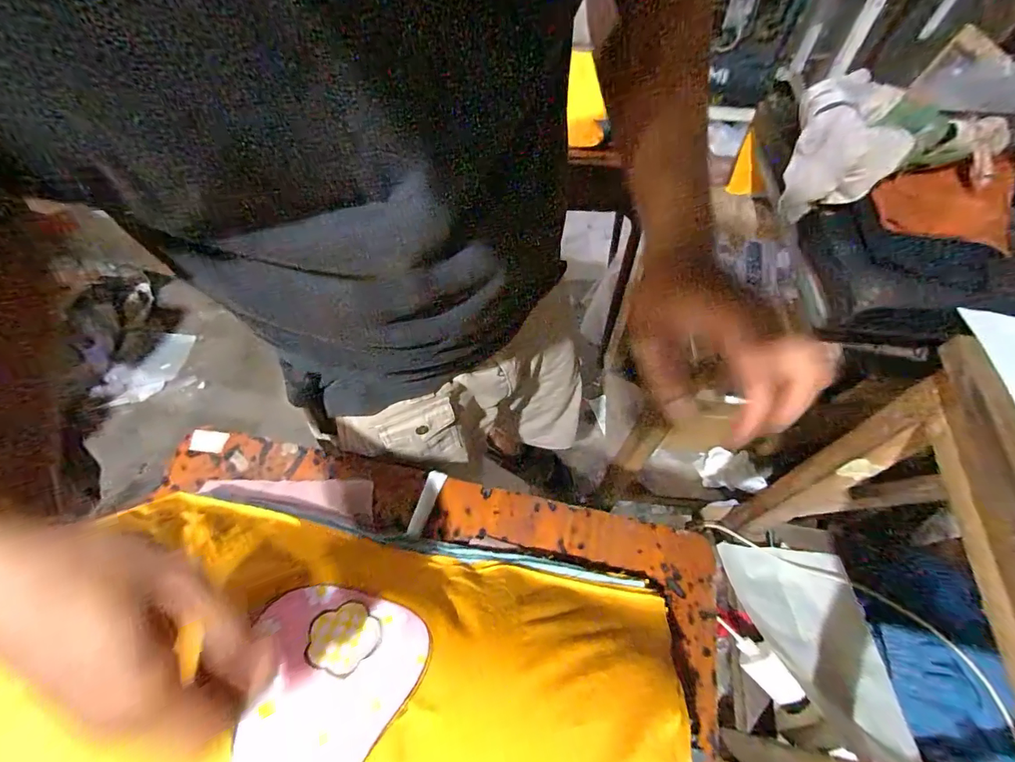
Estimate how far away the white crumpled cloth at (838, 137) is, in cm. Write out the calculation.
Edge pixels: (902, 90), (790, 223)
Physical size ~ 19.6 cm
Apparent size = sqrt((902 - 790)**2 + (223 - 90)**2) = 174 px
Focal length ~ 440 px
Distance = focal length * physical size / apparent size = 440 * 19.6 / 174 = 49.6 cm
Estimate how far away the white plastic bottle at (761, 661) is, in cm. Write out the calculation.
Edge pixels: (717, 617), (798, 704)
Physical size ~ 12.4 cm
Apparent size = sqrt((798 - 717)**2 + (704 - 617)**2) = 119 px
Distance = focal length * physical size / apparent size = 440 * 12.4 / 119 = 45.8 cm
